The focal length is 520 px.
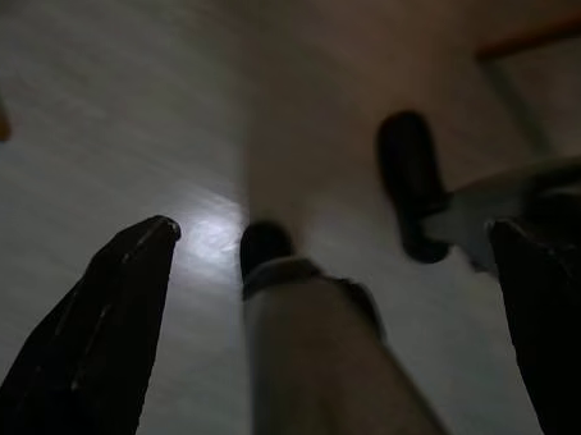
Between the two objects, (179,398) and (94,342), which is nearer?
(94,342)

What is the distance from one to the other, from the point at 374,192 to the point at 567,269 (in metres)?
0.548

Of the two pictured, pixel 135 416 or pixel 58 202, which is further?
pixel 58 202

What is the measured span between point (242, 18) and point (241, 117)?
0.109 m

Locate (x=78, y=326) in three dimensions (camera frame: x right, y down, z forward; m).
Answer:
(-0.030, 0.015, 0.075)

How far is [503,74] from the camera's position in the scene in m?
0.638

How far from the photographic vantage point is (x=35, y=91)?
0.545 m

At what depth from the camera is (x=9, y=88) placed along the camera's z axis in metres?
0.539

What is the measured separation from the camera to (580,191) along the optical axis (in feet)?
0.954

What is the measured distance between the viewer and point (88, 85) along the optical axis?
0.553 metres

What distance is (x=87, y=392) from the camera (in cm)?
7.0

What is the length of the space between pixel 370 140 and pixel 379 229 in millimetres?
108

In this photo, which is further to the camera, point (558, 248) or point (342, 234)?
point (342, 234)

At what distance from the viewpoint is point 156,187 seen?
0.581 m

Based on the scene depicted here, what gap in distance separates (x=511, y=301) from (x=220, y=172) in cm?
50.8

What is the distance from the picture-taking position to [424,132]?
607 mm

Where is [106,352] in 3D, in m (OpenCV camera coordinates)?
(-0.026, 0.019, 0.075)

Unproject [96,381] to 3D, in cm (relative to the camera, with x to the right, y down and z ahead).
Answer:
(-2.6, 2.2, 7.3)

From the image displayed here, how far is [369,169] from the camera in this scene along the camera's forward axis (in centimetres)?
62.1

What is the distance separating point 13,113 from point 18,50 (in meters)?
0.066

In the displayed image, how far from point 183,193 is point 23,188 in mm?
168
